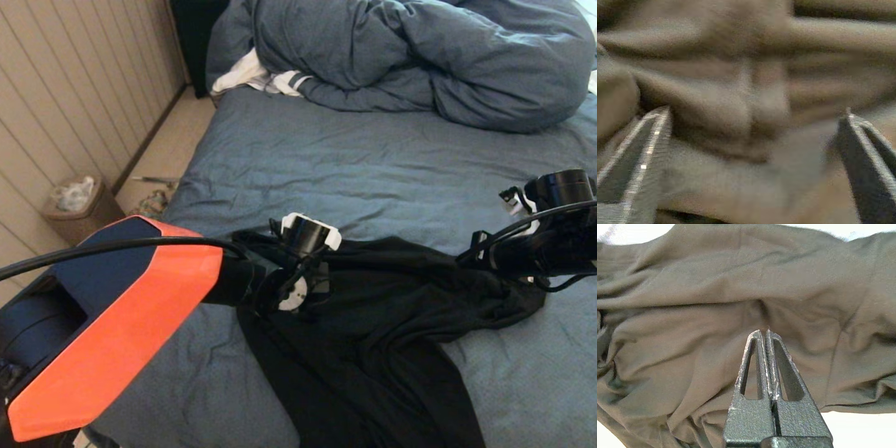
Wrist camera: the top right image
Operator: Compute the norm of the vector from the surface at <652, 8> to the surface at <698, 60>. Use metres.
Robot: 0.032 metres
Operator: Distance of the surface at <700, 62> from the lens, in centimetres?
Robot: 14.4 centimetres
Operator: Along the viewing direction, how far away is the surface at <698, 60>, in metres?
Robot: 0.144 metres
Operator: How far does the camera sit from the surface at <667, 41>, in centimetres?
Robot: 13.5 centimetres
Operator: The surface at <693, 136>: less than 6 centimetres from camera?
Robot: no
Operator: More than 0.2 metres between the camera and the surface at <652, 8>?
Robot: no
